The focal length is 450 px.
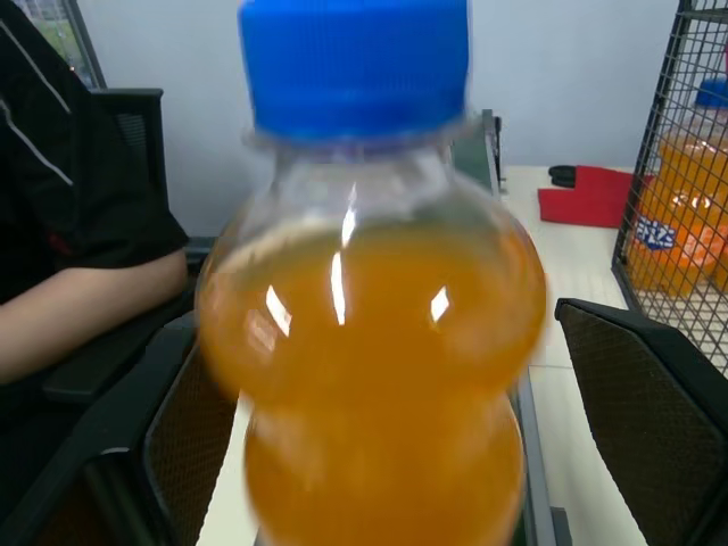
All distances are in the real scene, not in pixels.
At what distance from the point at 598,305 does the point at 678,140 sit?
0.31 metres

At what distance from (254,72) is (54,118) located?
44.7 cm

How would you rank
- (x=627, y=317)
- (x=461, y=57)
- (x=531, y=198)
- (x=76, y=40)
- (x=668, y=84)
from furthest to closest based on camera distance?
1. (x=76, y=40)
2. (x=531, y=198)
3. (x=668, y=84)
4. (x=627, y=317)
5. (x=461, y=57)

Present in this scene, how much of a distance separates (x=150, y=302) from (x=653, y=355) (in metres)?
0.49

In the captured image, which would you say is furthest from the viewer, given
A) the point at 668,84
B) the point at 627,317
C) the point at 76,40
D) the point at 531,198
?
the point at 76,40

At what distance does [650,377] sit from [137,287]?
0.48 m

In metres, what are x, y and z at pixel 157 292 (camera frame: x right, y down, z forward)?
(-0.220, 0.020, 0.478)

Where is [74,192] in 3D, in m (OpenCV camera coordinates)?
(-0.267, -0.075, 0.412)

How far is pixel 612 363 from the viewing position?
79 millimetres

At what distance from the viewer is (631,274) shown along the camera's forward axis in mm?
380

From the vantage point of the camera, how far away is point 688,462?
0.200 ft

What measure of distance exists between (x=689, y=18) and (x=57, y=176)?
51.3cm

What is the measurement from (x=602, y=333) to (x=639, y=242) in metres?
0.33

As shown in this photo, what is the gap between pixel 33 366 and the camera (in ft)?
1.36

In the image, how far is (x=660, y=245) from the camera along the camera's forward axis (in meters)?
0.35

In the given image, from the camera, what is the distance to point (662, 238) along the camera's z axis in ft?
1.12

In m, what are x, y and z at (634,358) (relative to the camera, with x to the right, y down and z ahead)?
(0.044, 0.014, 0.073)

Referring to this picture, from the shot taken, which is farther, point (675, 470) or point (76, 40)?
point (76, 40)

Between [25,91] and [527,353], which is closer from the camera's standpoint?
[527,353]

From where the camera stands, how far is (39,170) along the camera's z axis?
0.40 m

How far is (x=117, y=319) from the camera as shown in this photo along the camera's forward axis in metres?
0.46

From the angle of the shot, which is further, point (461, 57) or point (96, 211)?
point (96, 211)

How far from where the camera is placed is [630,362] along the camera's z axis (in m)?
0.07
